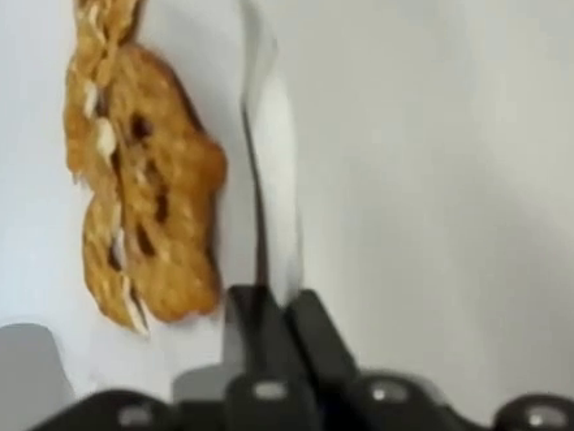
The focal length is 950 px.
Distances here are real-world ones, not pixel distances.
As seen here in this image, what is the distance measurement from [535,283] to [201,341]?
14.0 cm

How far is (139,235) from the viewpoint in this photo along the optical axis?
0.188m

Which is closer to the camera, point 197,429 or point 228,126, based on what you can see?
point 197,429

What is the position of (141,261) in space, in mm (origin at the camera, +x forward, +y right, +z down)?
(189, -29, 9)

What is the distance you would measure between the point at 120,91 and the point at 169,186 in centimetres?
2.6

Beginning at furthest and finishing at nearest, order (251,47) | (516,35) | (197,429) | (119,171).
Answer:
(516,35) > (119,171) > (251,47) > (197,429)

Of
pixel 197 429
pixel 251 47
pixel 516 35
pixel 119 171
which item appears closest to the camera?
pixel 197 429

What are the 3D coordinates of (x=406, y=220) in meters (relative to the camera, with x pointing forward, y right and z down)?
(0.359, 0.042, 0.002)

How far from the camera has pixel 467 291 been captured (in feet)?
1.063

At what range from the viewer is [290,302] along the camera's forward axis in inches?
6.39

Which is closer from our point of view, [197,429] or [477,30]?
[197,429]

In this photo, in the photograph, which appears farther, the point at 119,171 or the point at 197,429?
the point at 119,171

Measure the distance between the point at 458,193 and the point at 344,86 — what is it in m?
0.093

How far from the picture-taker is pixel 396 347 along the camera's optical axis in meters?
0.366

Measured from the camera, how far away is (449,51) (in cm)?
32.8

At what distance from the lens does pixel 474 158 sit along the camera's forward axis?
318 millimetres

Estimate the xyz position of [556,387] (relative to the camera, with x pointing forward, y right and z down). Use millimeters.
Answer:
(286, 74, 49)

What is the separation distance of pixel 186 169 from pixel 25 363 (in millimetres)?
238

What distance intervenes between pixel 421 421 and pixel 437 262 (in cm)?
21.7

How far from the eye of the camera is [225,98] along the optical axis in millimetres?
174

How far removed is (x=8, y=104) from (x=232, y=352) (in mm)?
113

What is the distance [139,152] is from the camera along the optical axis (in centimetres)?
18.5

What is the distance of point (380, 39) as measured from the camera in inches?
14.59
